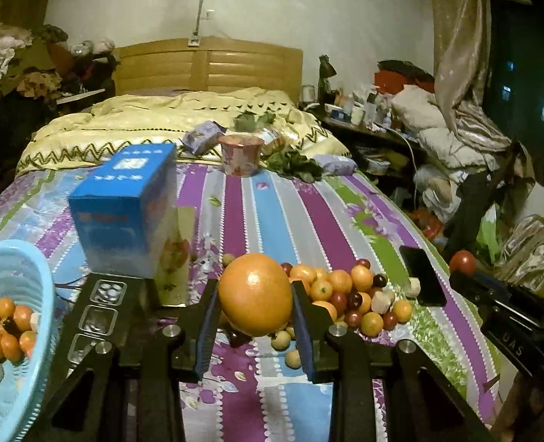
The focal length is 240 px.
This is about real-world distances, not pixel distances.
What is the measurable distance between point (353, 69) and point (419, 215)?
127.3 centimetres

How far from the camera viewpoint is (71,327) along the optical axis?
14.1 cm

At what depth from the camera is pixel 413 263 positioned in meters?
0.430

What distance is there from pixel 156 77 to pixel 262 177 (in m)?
1.389

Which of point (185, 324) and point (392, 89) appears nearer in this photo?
point (185, 324)

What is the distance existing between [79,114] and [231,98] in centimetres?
87.6

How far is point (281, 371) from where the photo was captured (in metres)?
0.248

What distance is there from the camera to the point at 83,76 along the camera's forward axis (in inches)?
38.67

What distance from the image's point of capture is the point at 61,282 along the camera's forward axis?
0.266 meters

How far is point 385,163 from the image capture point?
1302 mm

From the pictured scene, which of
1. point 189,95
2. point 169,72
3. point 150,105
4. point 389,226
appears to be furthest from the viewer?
point 169,72

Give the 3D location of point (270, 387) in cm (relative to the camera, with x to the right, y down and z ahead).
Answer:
(0.1, 19.4, 22.5)

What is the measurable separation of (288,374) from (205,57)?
1.826 metres

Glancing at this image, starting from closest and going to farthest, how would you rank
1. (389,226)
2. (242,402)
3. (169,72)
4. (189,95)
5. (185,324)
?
(185,324) < (242,402) < (389,226) < (189,95) < (169,72)

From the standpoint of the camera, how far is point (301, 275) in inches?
12.93

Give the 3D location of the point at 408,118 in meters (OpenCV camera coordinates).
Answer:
(0.937, -0.702, 1.301)

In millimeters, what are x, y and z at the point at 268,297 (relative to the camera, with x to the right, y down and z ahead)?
(-1, 32, 95)

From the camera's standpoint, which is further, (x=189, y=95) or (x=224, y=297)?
(x=189, y=95)

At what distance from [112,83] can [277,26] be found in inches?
51.23

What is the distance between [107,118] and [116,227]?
1035 mm

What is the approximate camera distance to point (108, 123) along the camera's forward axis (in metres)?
0.794

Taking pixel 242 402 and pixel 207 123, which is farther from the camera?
pixel 207 123

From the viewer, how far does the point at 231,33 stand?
129.8 cm
